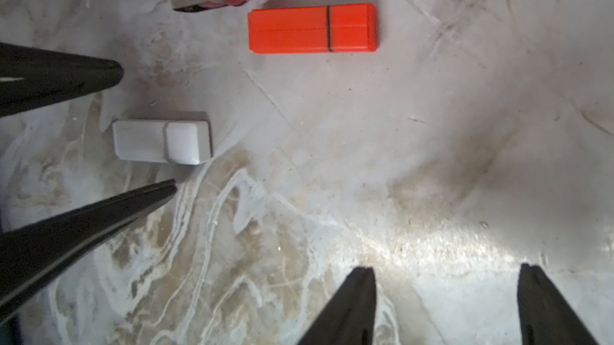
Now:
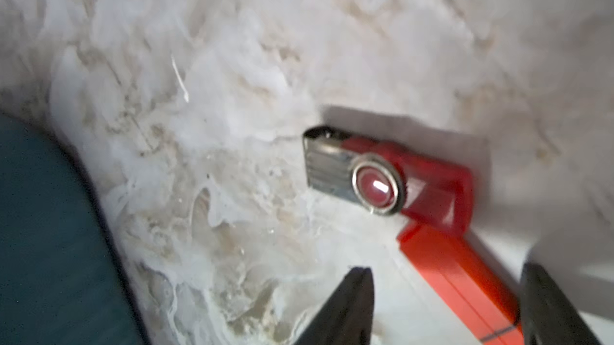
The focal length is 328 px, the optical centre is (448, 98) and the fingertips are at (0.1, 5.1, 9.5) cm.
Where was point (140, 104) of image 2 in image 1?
[48, 31]
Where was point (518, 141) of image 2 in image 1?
out of view
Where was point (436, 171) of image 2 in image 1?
out of view
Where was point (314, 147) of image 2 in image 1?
out of view
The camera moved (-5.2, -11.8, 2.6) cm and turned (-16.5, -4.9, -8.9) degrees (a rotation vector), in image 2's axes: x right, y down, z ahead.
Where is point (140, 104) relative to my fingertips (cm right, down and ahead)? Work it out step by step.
In image 1: (48, 31)
Lens distortion: small
With the camera's turn undone = (48, 31) rotated by (16.5, 4.9, 8.9) degrees = (88, -128)
Disparity in y = -128 − 104 = -232 px
Pixels from centre = -128 − 98 = -226 px
Depth = (focal length × move down − pixels from centre × move ahead) / disparity = (328 × (-11.8) − (-226) × 2.6) / (-232) = (-3870.4 − (-587.6)) / (-232) = -3282.8 / (-232) = 14.2 cm
Right of the camera = (x − centre x) × depth / focal length = (140 − 448) × 14.2 / 328 = -13.3 cm
Down from the camera = (y − centre y) × depth / focal length = (104 − 98) × 14.2 / 328 = 0.3 cm
Offset = (right, down, depth) − fingertips = (-13.3, 0.3, 14.2) − (0.1, 5.1, 9.5) = (-13.4, -4.8, 4.7) cm
Between the fingers? no
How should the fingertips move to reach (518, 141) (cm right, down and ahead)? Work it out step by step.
In image 1: out of view, so can't triangulate
Estimated depth ≈ 8.4 cm
Right of the camera = (x − centre x) × depth / focal length = (518 − 448) × 8.4 / 328 = 1.8 cm
Down from the camera = (y − centre y) × depth / focal length = (141 − 98) × 8.4 / 328 = 1.1 cm
Offset = (right, down, depth) − fingertips = (1.8, 1.1, 8.4) − (0.1, 5.1, 9.5) = (1.7, -4.0, -1.1) cm
Between the fingers? no
